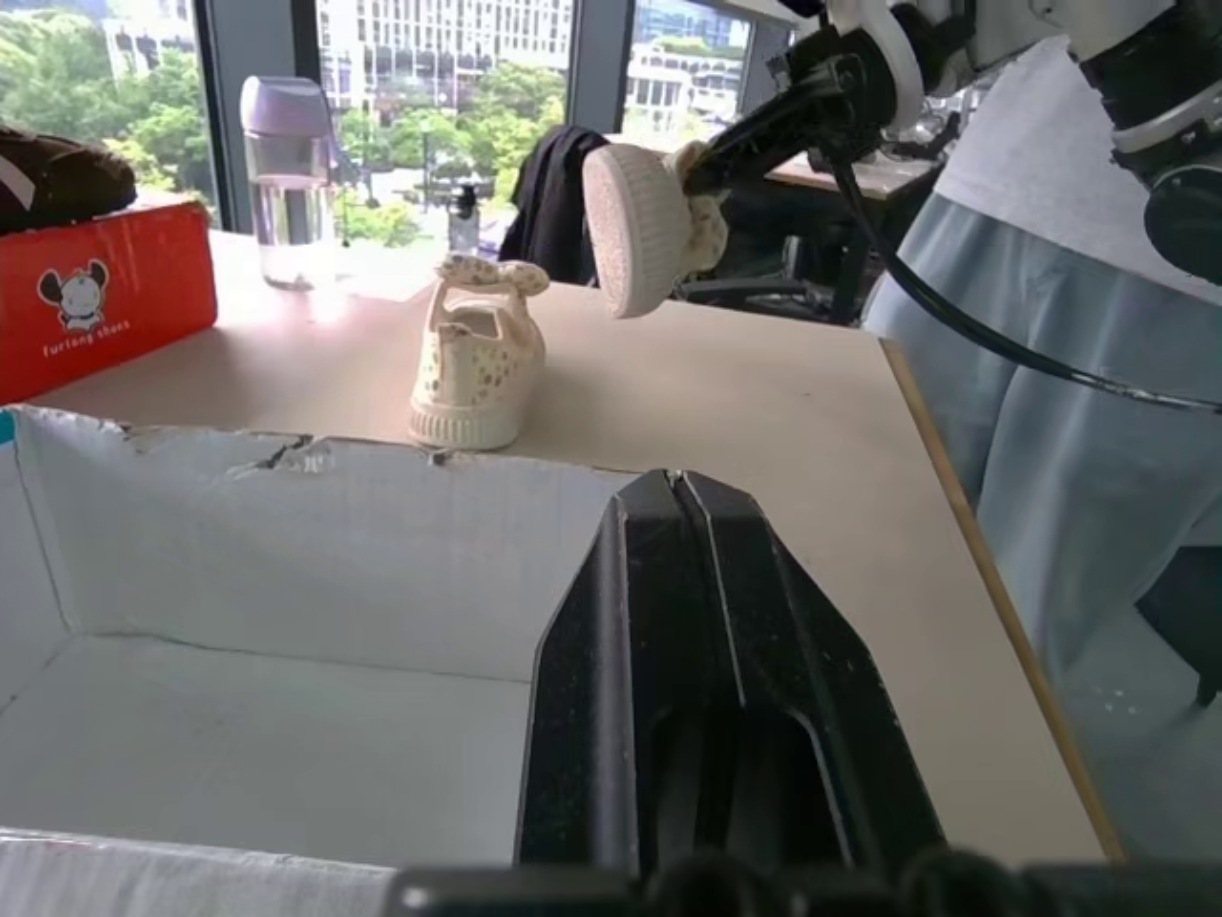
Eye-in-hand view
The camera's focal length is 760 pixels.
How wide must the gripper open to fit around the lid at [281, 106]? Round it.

Around 4 centimeters.

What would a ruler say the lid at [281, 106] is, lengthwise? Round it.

Around 6 centimeters.

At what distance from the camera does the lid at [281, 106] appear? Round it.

Around 57 centimeters.

